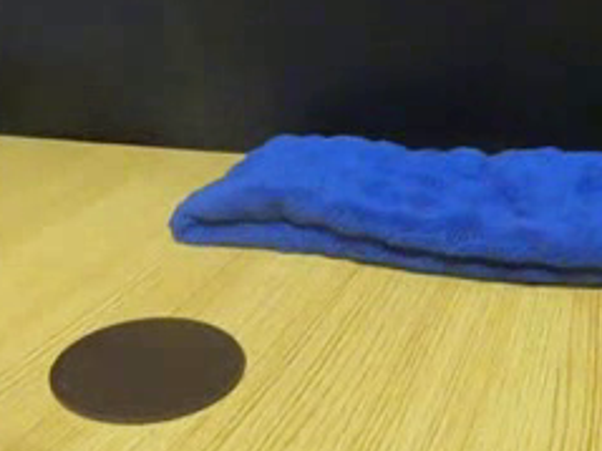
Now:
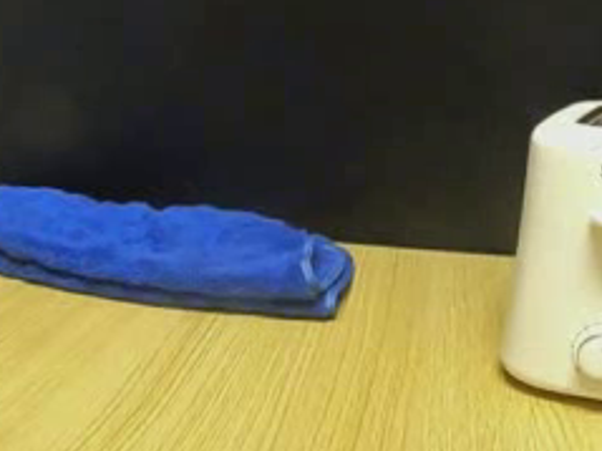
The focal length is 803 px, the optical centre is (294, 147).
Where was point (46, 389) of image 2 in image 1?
[462, 422]
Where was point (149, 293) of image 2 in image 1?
[530, 271]
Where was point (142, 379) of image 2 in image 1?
[576, 395]
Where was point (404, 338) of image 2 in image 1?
out of view
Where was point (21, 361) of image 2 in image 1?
[409, 381]
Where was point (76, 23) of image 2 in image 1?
out of view
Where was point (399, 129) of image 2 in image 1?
out of view
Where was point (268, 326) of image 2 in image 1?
out of view
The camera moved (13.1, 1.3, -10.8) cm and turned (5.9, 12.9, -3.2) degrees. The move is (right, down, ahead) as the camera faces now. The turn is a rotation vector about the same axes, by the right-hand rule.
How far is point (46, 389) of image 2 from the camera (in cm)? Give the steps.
In image 1: (462, 422)
Lens distortion: too large to triangulate
Estimated depth ~ 41.8 cm
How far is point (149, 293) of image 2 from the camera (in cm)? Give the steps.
In image 1: (530, 271)
Lens distortion: too large to triangulate
Estimated depth ~ 55.8 cm
